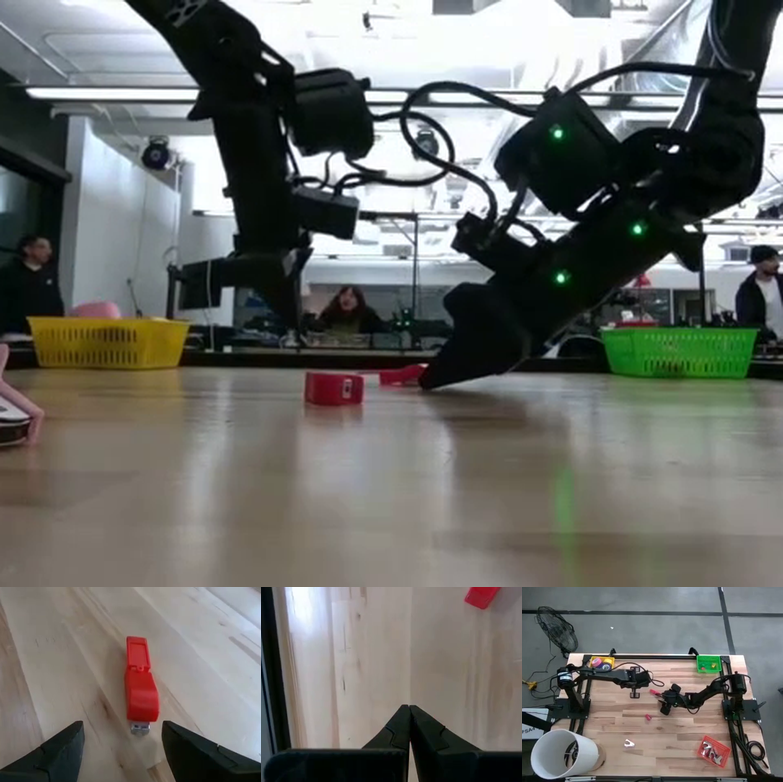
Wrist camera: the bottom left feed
how far in front of the tool tip is the stapler at <140, 689>, along the approach
(Unit: inches) 0.3
What is the two-direction offset between the gripper axis and the stapler at <140, 689>, in inches? Count right and up as positive. [0.3, 0.8]
